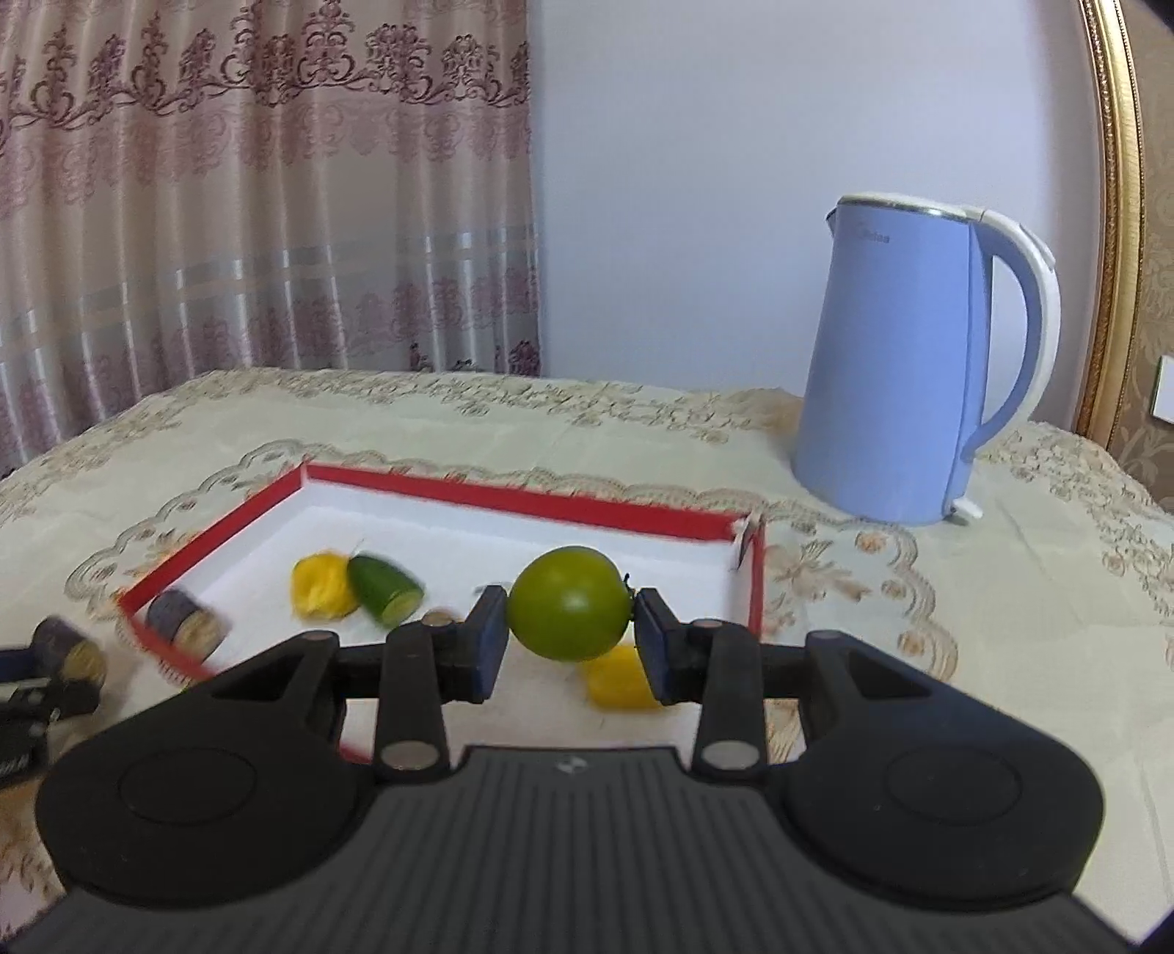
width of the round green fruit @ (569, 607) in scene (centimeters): 3.1
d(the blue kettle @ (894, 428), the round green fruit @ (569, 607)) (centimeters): 31.1
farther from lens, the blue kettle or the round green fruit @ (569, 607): blue kettle
